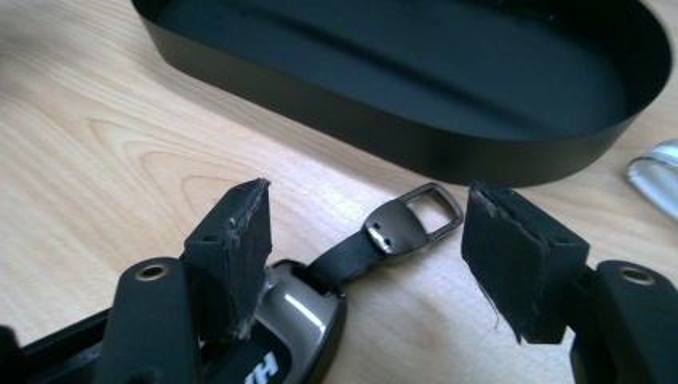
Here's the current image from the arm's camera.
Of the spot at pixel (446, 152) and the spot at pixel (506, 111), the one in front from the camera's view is the spot at pixel (446, 152).
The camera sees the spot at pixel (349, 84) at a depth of 18.9 cm.
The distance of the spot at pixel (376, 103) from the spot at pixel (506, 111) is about 6.4 cm.
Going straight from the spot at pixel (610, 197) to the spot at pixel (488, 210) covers 9.4 cm.
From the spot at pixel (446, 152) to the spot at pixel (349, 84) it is 7.7 cm.
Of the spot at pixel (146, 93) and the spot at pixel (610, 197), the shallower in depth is the spot at pixel (610, 197).
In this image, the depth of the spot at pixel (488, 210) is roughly 8.6 cm.
